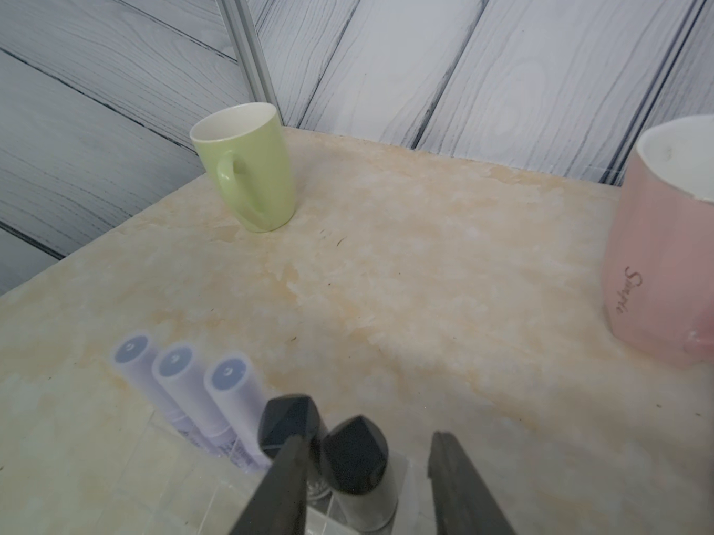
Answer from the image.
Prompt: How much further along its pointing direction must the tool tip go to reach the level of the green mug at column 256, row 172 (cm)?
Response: 24.0

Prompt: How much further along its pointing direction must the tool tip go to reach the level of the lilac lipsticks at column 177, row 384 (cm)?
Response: 2.6

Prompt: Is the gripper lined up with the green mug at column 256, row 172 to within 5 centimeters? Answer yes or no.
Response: No

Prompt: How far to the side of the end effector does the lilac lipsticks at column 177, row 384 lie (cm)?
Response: left by 6.7

